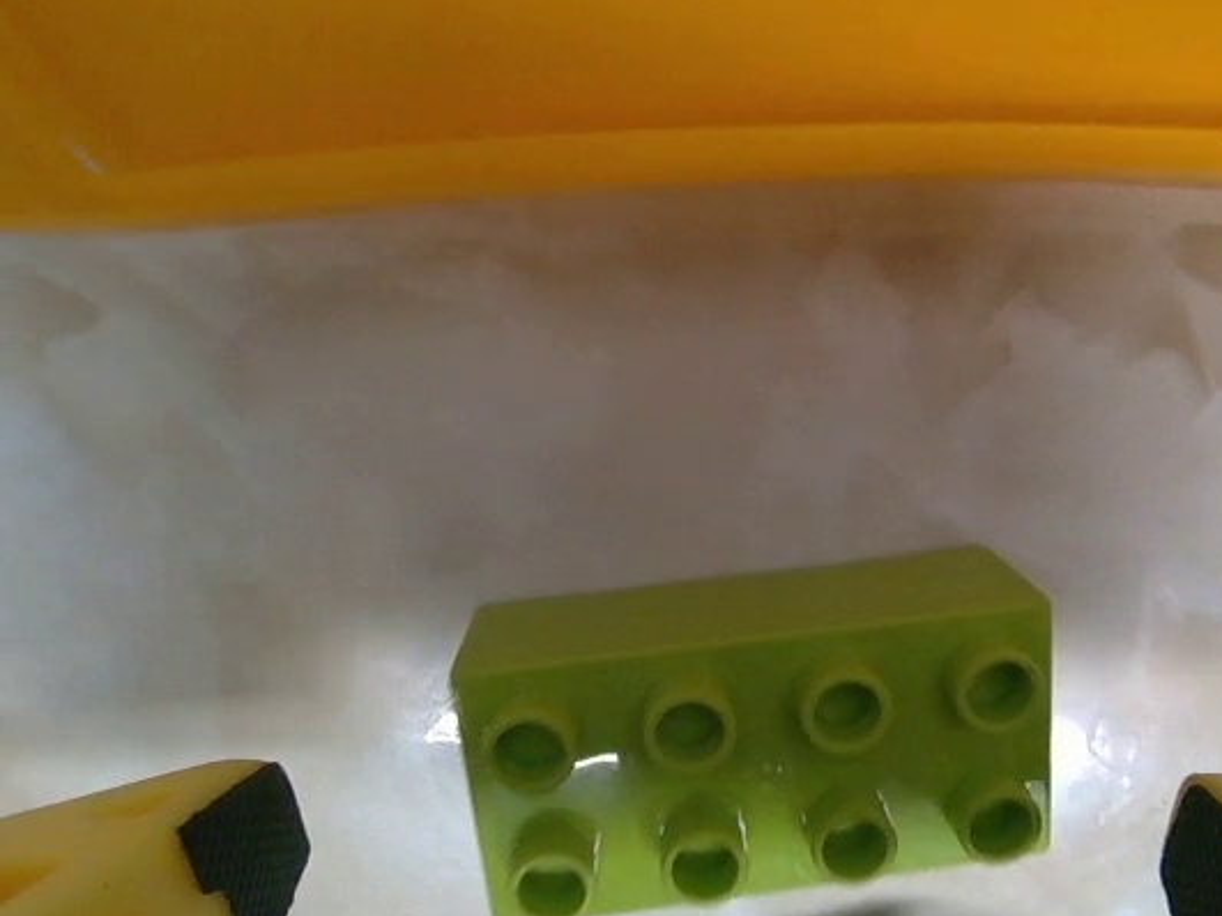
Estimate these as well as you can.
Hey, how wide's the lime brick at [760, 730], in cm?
3.5 cm.
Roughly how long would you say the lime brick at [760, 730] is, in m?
0.063 m.
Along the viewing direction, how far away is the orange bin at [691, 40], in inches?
2.4 in.
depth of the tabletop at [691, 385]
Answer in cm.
10.5 cm.
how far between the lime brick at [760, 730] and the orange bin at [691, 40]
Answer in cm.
6.6 cm.
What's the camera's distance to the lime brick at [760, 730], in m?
0.096 m.
